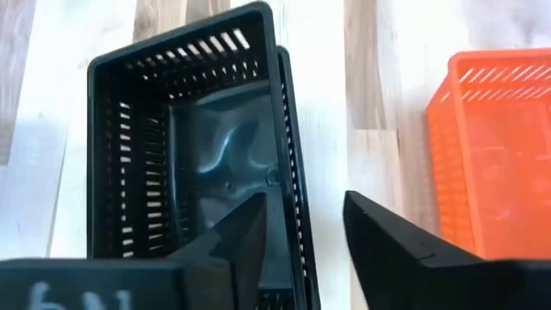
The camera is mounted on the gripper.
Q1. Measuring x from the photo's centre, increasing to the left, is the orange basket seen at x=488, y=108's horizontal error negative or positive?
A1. negative

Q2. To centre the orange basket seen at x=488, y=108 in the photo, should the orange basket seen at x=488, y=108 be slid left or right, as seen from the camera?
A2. left

